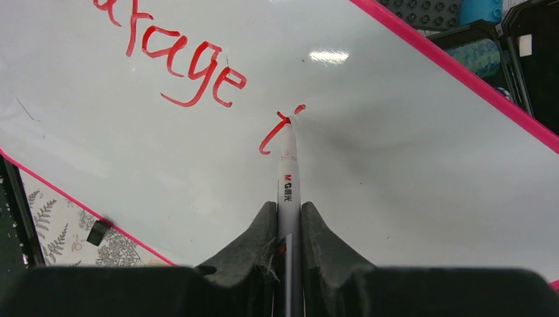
Query: Depth to the spot at pixel (275, 18), please.
Result: Approximately 6 inches.
Query: Depth to the spot at pixel (36, 177), please.
Result: Approximately 13 inches.
Query: Depth to the spot at pixel (484, 105), please.
Result: Approximately 6 inches.
Query: Depth to the spot at pixel (59, 128), please.
Result: Approximately 11 inches.
Query: Depth to the spot at pixel (135, 42), please.
Result: Approximately 8 inches.
